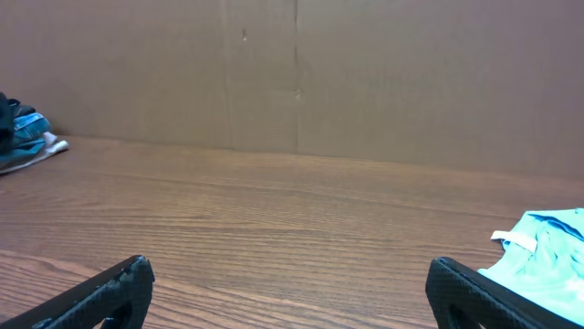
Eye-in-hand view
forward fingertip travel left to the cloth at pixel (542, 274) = 17.8 centimetres
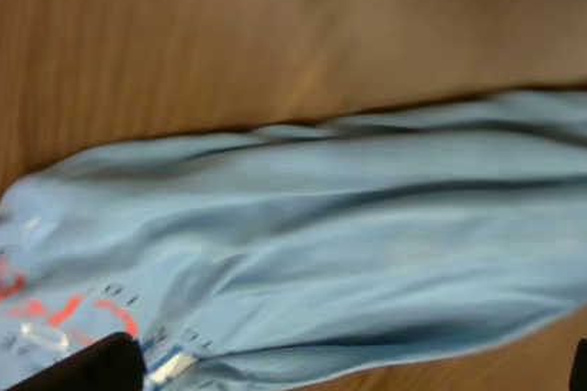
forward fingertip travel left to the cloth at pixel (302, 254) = 17.7 centimetres
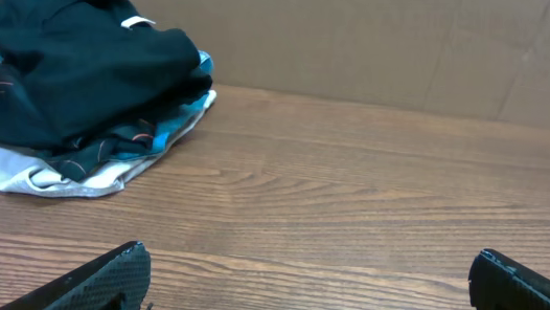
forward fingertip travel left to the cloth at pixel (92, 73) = 23.1 centimetres
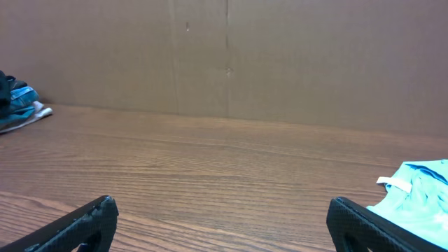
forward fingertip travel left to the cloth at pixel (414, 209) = 18.0 centimetres
